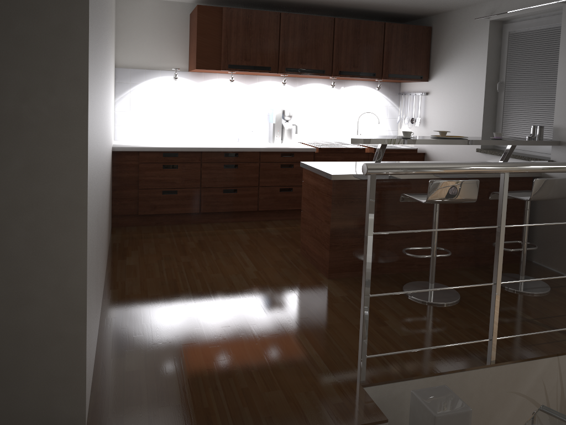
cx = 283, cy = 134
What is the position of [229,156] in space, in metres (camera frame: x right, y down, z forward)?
(-0.56, 0.22, 5.03)

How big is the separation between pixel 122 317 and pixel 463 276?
252 cm

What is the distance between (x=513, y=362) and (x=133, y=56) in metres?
4.44

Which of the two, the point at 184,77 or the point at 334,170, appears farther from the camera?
the point at 184,77

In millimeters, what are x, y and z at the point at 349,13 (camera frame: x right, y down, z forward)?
(772, -1423, 5656)

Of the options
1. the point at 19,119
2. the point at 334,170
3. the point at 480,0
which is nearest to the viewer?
the point at 19,119

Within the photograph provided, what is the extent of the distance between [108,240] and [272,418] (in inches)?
94.2

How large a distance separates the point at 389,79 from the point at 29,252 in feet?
14.8

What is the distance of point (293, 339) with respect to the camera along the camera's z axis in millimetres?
2684

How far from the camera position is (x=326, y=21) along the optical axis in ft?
17.1

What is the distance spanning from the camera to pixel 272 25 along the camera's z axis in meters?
5.04

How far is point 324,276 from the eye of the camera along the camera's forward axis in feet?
12.0

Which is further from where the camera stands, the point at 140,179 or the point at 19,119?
the point at 140,179

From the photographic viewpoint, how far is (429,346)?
2669 millimetres

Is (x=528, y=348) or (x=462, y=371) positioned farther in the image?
(x=528, y=348)

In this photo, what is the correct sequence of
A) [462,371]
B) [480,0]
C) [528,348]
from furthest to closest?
[480,0] > [528,348] > [462,371]

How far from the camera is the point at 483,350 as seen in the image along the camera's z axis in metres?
2.64

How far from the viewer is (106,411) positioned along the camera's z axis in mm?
2018

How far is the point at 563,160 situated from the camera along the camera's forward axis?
3916 millimetres

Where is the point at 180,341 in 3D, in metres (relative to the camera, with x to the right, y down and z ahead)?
(-0.55, 1.11, 2.62)

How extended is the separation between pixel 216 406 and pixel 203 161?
3.05 meters

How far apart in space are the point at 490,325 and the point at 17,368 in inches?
86.6

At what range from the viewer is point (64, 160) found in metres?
1.80
